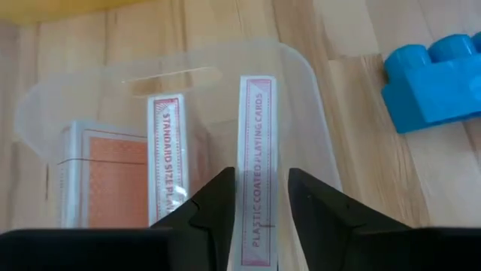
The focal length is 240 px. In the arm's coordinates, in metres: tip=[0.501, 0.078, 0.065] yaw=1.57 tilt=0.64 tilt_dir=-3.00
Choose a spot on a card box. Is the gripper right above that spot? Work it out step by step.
Card box: pixel (257, 151)
Where the gripper would land: (264, 180)
Gap right in the picture: about -0.003 m
Gap up in the picture: about 0.013 m
Picture right, in the arm's axes = (cos(yaw), sin(yaw)) = (cos(1.57), sin(1.57)) = (0.001, 1.000)
Picture up, in the arm's axes = (-sin(yaw), cos(yaw)) = (-1.000, 0.001)
Move = gap right * picture right + gap up * picture up = -0.003 * (0.001, 1.000) + 0.013 * (-1.000, 0.001) = (-0.013, -0.003) m
Target = tip + move = (0.501, 0.078) + (-0.013, -0.003) = (0.488, 0.075) m
Distance to move = sqrt((-0.013)^2 + (-0.003)^2) = 0.013 m
Lined up (within 0.02 m)? 0.013 < 0.02, so yes
